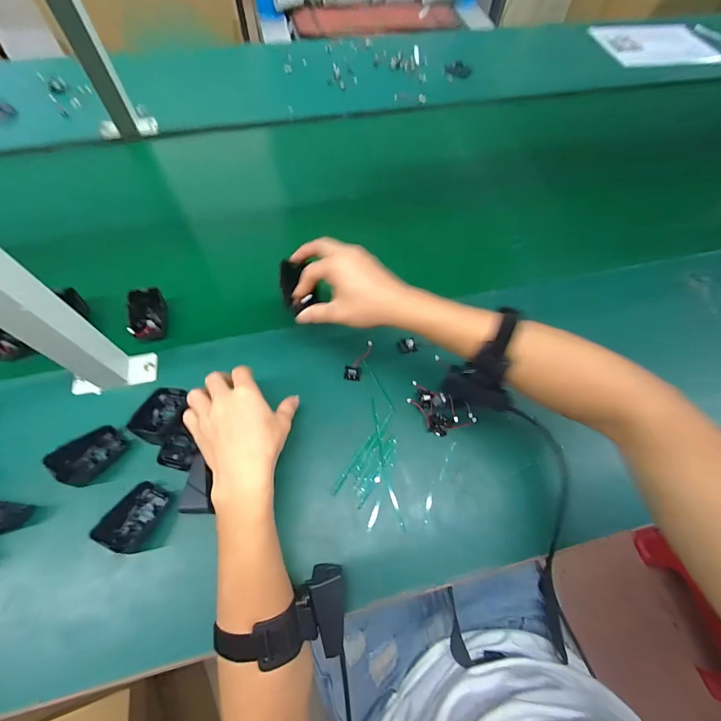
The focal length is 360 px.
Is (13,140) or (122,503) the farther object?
(13,140)

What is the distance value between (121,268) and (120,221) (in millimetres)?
97

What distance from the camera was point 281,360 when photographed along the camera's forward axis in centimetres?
48.9

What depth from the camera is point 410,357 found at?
491mm

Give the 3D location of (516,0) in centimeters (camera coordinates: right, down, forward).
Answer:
(75.1, -172.9, 170.7)

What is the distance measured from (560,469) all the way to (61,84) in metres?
1.187

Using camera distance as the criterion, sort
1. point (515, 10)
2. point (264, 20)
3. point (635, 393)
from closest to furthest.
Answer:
1. point (635, 393)
2. point (264, 20)
3. point (515, 10)

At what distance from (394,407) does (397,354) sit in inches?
3.05

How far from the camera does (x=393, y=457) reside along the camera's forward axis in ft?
1.403

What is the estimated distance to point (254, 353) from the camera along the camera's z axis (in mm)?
494

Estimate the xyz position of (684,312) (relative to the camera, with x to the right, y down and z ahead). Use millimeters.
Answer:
(489, -73, 537)

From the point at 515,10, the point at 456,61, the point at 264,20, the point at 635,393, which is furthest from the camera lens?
the point at 515,10

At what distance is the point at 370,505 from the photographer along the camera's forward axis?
15.78 inches

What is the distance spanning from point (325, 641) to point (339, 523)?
0.341 ft

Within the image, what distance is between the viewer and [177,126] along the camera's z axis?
0.749m

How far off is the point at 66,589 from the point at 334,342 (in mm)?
392

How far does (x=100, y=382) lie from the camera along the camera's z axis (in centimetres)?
45.4

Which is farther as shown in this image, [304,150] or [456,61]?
[456,61]

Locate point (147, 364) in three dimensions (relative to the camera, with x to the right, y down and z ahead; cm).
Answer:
(-28.8, 0.5, 47.9)

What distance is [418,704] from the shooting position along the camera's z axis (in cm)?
40.1

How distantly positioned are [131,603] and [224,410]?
23.4 centimetres

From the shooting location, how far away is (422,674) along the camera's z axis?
0.420 meters

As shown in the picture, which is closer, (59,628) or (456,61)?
(59,628)
